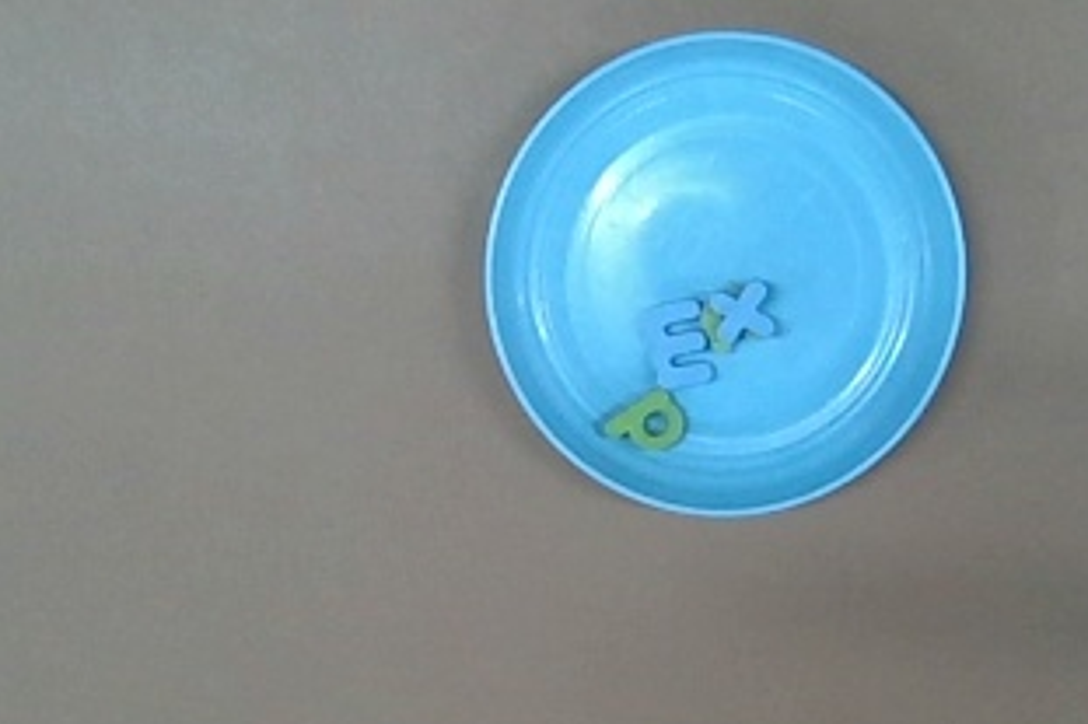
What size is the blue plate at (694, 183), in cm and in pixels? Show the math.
Real span ≈ 20.2 cm
Opposite edges: (484, 274), (967, 274)
Span in pixels = 967 - 484 = 483 px
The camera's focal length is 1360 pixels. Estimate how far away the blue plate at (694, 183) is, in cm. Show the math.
Distance from the camera = focal length * real span / span in pixels = 1360 * 20.2 / 483 = 56.9 cm
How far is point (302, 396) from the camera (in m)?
0.605
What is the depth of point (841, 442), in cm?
58.9
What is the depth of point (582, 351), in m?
0.591
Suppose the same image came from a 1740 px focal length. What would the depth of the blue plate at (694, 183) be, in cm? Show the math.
Distance from the camera = focal length * real span / span in pixels = 1740 * 20.2 / 483 = 72.8 cm
